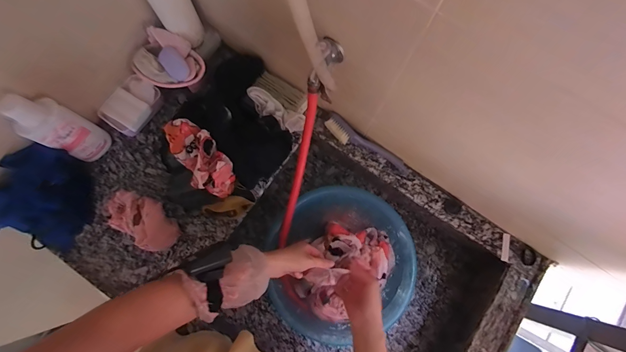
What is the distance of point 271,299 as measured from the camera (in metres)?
0.795

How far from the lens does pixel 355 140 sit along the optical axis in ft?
2.304

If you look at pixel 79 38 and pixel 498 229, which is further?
pixel 498 229

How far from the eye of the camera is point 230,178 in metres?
0.608

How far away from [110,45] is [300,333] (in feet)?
2.582

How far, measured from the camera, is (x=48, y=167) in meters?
0.578

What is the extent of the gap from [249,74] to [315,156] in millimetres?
298

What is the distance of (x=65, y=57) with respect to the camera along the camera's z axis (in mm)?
572

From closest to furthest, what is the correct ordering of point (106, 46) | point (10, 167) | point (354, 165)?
point (10, 167) < point (106, 46) < point (354, 165)

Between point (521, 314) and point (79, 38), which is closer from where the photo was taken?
point (79, 38)

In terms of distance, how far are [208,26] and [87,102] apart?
0.324 metres

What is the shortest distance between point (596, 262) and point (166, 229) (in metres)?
0.800

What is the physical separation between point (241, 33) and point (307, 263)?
0.525 metres

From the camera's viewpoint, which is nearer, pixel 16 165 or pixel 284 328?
pixel 16 165

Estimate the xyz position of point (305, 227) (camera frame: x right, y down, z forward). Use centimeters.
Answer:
(-1.9, 13.4, 79.4)

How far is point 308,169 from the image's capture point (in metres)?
0.869

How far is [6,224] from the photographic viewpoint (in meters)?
0.562

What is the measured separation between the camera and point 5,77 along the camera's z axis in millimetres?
519

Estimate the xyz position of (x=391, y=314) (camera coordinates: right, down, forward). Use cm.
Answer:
(18.2, 31.9, 70.0)

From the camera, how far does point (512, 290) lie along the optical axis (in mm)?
660

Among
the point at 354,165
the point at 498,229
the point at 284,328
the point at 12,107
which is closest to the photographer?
the point at 12,107

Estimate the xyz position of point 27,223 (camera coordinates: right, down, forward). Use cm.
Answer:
(-54.9, 9.1, 58.3)

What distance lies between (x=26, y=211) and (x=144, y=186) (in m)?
0.201
